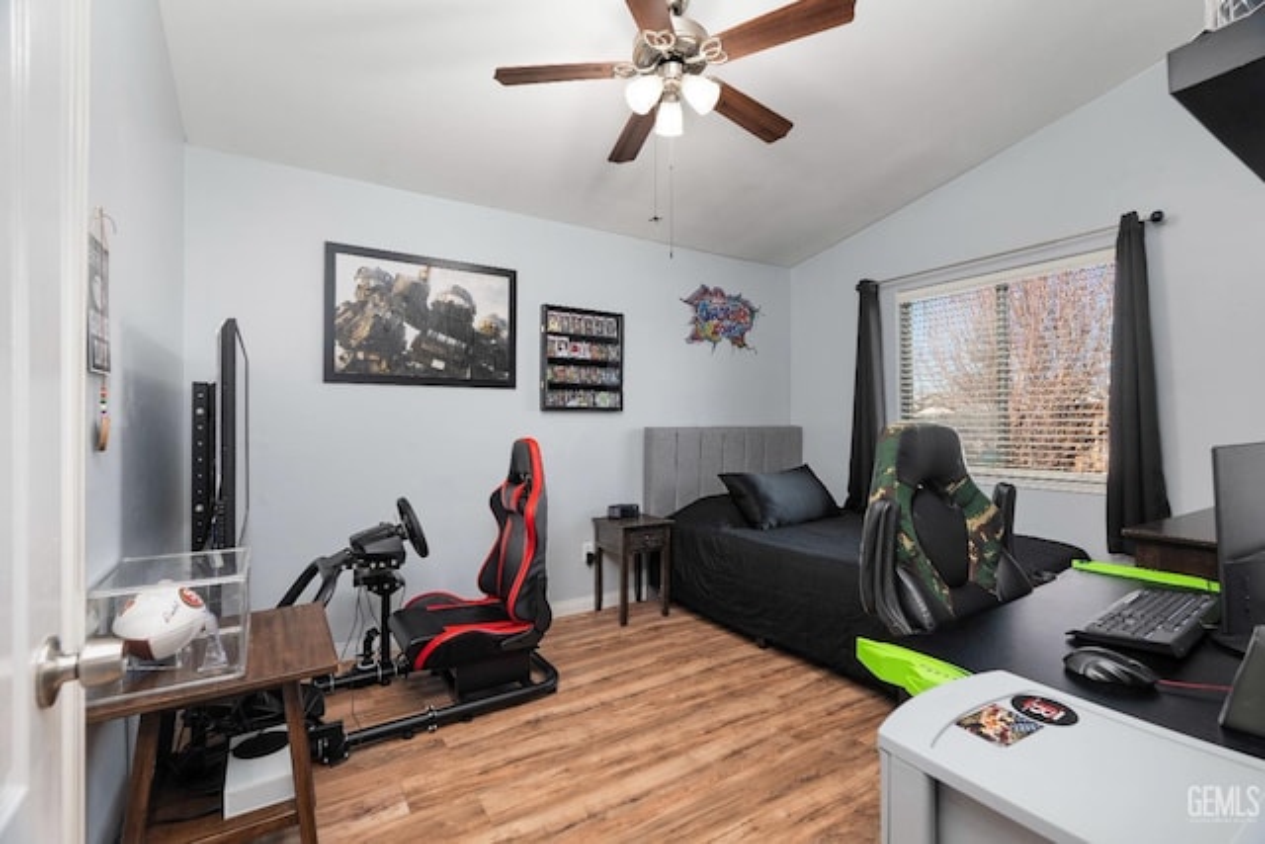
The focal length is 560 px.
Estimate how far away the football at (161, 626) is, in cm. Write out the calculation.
Edge pixels: (128, 651), (195, 591)
Real size ≈ 18.8 cm
Size in the image = √((195 − 128)² + (651 − 591)²) = 90 px
Depth = focal length × real size / size in the image = 560 × 18.8 / 90 = 117.0 cm
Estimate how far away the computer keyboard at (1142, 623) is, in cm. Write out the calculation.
Edge pixels: (1069, 631), (1195, 646)
Real size ≈ 26.0 cm
Size in the image = √((1195 − 1069)² + (646 − 631)²) = 127 px
Depth = focal length × real size / size in the image = 560 × 26.0 / 127 = 114.6 cm
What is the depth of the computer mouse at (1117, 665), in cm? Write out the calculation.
Edge pixels: (1063, 656), (1160, 680)
Real size ≈ 16.6 cm
Size in the image = √((1160 − 1063)² + (680 − 656)²) = 100 px
Depth = focal length × real size / size in the image = 560 × 16.6 / 100 = 93.0 cm
